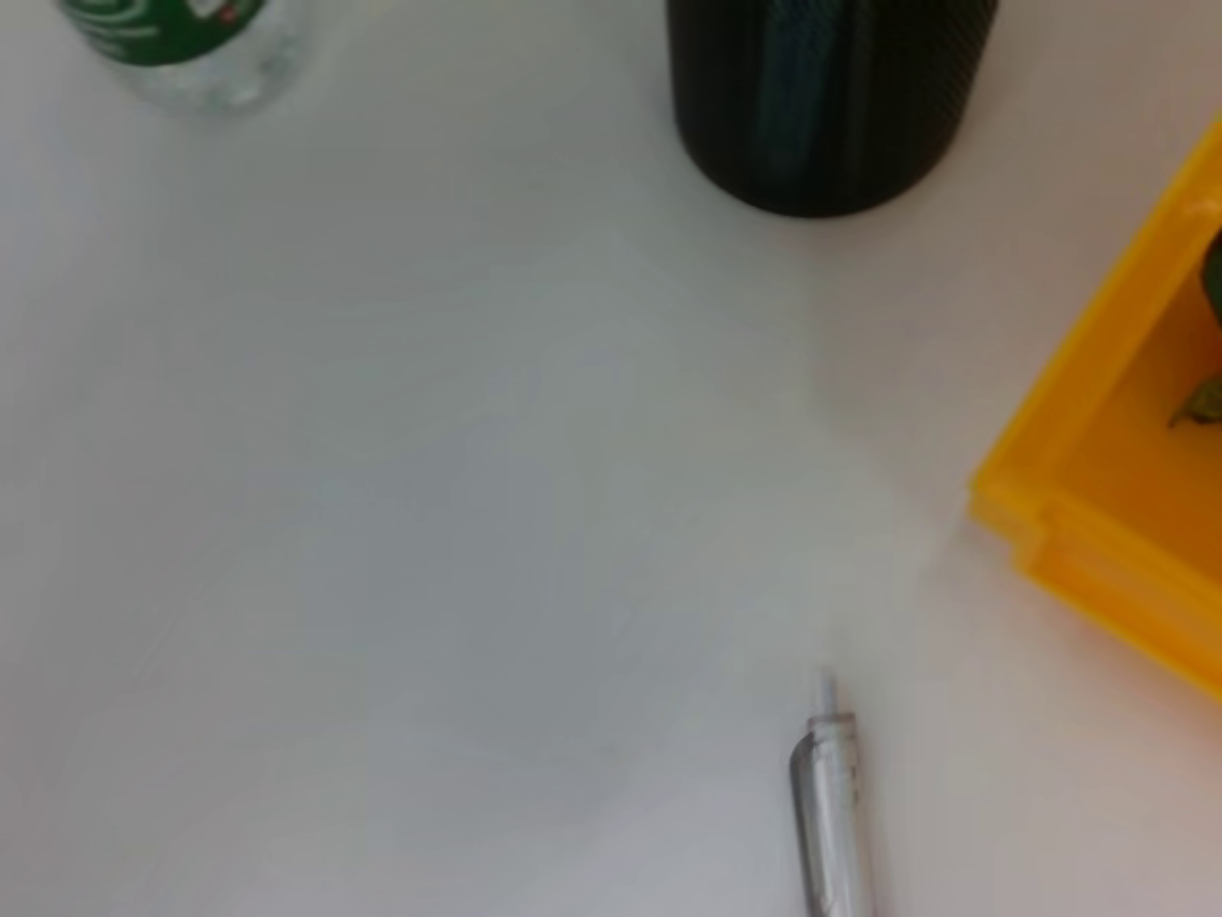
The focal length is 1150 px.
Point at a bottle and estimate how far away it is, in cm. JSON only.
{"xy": [816, 106], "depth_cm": 26.8}
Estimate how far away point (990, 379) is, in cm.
29.3
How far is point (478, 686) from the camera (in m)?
0.281
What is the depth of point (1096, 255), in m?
0.300
